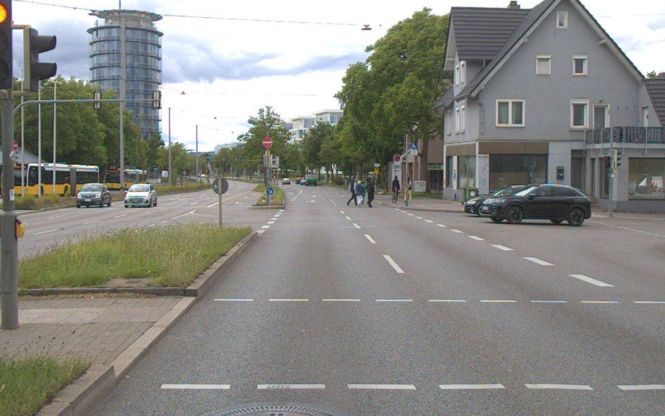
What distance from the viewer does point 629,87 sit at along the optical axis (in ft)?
144

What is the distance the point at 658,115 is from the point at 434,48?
71.4 ft

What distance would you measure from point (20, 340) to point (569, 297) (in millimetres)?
6944

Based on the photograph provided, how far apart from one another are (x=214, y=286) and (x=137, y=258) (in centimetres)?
147

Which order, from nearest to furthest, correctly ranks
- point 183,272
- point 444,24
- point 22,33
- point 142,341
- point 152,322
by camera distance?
point 142,341 < point 22,33 < point 152,322 < point 183,272 < point 444,24

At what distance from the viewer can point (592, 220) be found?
33.4 m

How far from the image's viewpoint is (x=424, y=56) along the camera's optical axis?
59587mm

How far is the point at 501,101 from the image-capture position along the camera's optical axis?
143 feet

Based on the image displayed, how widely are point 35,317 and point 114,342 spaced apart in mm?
1802

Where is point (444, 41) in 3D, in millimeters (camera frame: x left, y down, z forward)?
(-8917, -12647, 60022)

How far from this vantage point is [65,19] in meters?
7.67

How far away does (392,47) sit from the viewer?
61585mm

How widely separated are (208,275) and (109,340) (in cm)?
390

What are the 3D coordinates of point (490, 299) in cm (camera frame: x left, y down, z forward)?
(-211, 117, 1020)

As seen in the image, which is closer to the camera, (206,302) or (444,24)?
(206,302)

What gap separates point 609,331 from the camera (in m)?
8.10

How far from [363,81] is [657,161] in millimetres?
25955

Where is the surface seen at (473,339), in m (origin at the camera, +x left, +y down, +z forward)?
(-1.41, 1.24, 7.57)

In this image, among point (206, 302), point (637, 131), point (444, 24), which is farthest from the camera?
point (444, 24)

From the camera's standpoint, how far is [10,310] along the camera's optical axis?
8974 mm

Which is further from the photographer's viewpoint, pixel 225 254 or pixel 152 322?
pixel 225 254

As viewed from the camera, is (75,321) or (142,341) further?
(75,321)

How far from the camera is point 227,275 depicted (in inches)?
479
